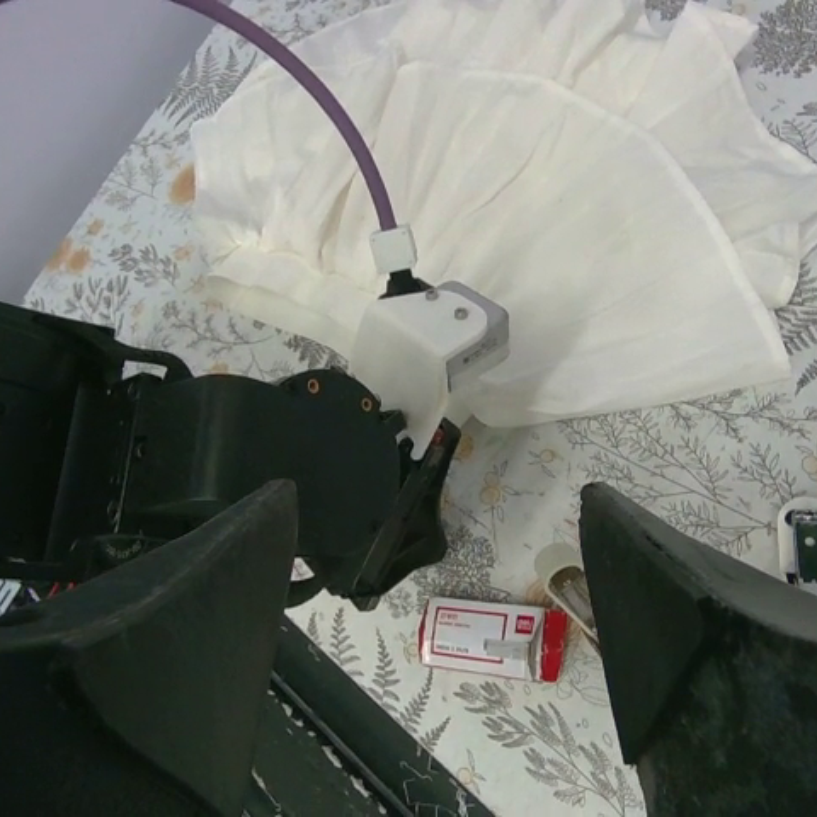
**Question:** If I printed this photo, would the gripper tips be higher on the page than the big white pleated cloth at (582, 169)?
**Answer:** No.

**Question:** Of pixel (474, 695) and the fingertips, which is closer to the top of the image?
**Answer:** The fingertips are nearer the top of the image than pixel (474, 695).

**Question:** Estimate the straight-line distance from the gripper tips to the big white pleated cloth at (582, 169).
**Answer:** 319 mm in a straight line.

